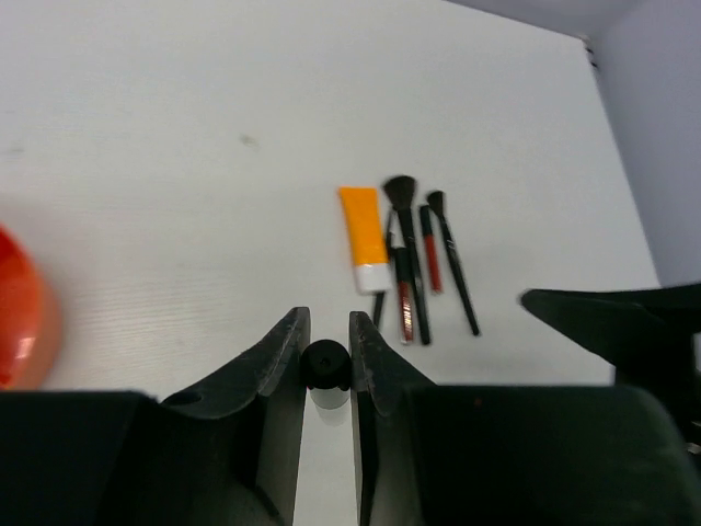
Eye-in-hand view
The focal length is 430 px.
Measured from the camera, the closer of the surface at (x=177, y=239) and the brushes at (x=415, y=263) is the surface at (x=177, y=239).
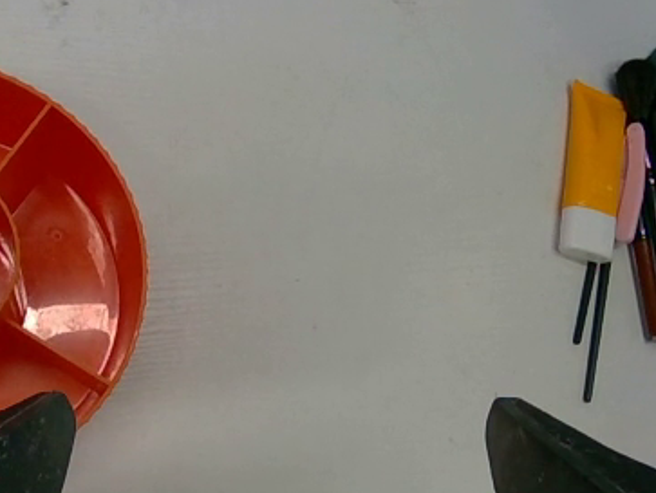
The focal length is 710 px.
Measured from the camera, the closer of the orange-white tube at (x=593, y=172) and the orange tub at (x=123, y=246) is the orange tub.
